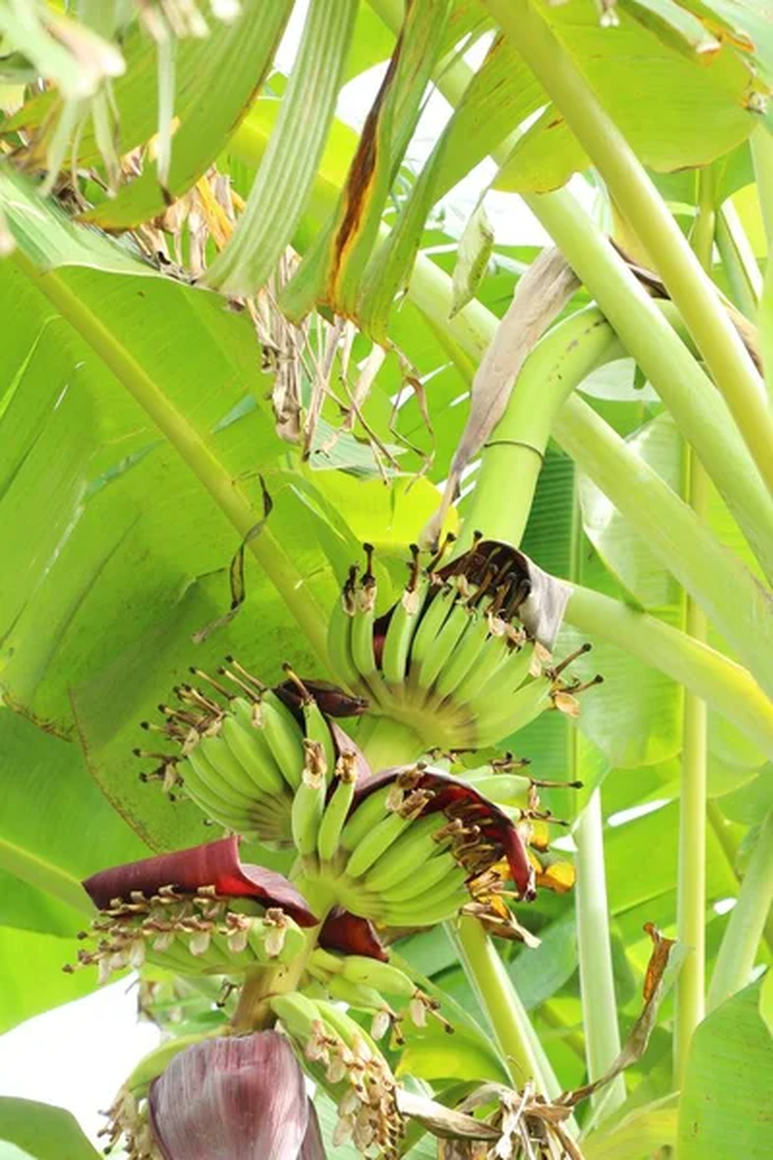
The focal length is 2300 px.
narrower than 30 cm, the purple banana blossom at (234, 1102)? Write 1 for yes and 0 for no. 1
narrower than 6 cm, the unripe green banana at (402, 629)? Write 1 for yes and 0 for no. 1
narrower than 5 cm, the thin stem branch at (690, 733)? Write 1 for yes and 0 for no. 1
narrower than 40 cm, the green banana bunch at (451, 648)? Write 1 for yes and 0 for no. 1
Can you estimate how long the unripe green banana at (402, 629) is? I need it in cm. 11 cm
